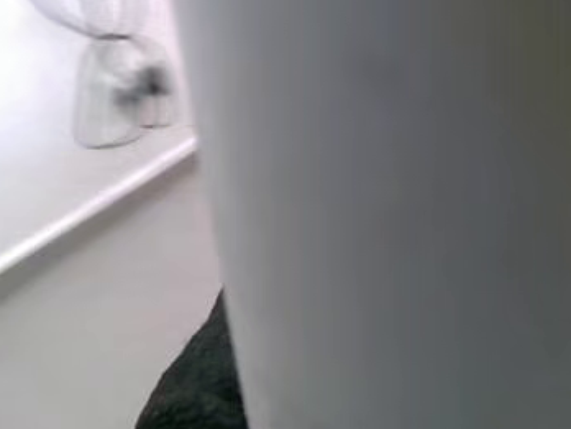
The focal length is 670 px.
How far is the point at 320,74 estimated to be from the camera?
47 millimetres

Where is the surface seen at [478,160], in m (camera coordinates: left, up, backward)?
(-0.014, 0.004, -0.045)

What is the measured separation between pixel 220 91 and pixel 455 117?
0.02 m

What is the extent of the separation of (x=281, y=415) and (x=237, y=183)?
2.5 cm

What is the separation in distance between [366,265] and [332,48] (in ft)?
0.06

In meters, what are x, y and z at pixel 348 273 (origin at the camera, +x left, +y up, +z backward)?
(-0.005, -0.005, -0.054)

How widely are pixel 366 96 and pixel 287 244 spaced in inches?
0.63

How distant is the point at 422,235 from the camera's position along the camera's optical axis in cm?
4.9

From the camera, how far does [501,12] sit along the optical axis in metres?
0.04

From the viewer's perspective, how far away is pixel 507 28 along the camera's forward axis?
0.134ft

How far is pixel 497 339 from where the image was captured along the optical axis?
5.2 cm

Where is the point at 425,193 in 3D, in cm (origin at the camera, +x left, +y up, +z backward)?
(-1.0, 0.2, -4.8)

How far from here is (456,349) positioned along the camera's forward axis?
5.3 centimetres

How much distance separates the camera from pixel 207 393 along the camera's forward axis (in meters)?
0.07

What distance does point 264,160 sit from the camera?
5.4 cm

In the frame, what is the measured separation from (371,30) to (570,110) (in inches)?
0.57

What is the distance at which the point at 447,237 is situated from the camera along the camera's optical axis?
4.9 centimetres
